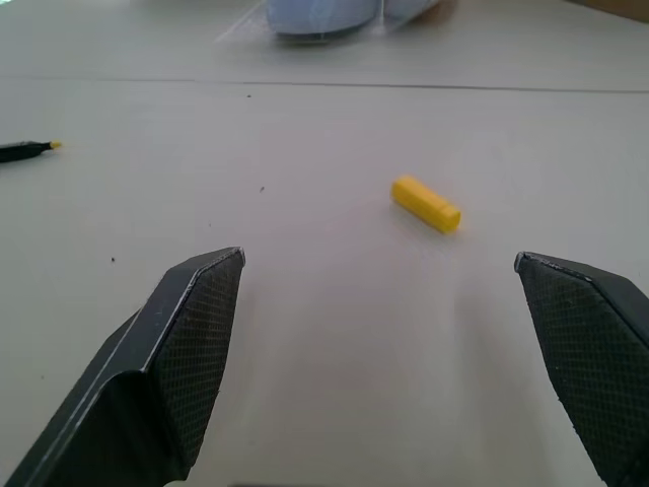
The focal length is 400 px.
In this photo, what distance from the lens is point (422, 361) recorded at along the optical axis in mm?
124

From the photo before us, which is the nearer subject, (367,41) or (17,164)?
(17,164)

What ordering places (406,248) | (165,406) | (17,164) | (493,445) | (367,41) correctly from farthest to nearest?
1. (367,41)
2. (17,164)
3. (406,248)
4. (493,445)
5. (165,406)

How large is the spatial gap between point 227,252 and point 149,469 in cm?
4.7

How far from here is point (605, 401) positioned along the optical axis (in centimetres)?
6.7

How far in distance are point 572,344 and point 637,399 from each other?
0.017m

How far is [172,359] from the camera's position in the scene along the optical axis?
0.206 feet

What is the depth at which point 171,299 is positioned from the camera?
0.224ft

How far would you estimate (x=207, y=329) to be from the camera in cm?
7.6

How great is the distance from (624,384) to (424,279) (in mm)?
86

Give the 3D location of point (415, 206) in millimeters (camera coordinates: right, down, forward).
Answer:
(42, -16, 175)

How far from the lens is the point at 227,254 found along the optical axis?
3.62 inches

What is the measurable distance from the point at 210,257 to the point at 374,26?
0.316 meters

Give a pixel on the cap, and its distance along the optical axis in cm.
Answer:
(427, 204), 17.0 cm

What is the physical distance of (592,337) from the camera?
0.233 ft

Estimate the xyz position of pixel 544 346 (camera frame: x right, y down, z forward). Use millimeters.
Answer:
(50, 23, 89)

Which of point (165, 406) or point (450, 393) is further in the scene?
point (450, 393)

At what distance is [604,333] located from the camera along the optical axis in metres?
0.068
